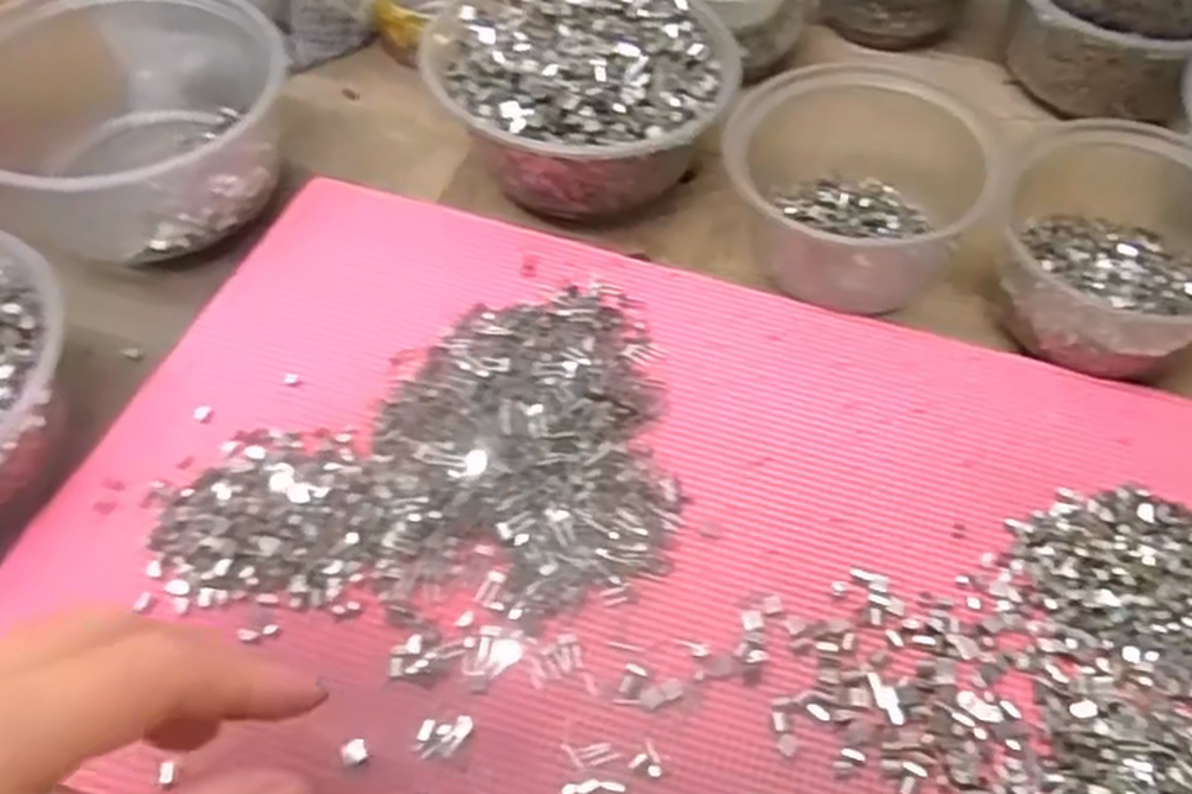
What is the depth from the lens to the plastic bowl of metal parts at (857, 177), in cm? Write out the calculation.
Edges: (723, 168), (1005, 168)
Actual size parallel to the image plane ≈ 12.5 cm
Size in pixels = 1005 - 723 = 282 px
Focal length ≈ 970 px
Depth = focal length * actual size / size in pixels = 970 * 12.5 / 282 = 43.0 cm
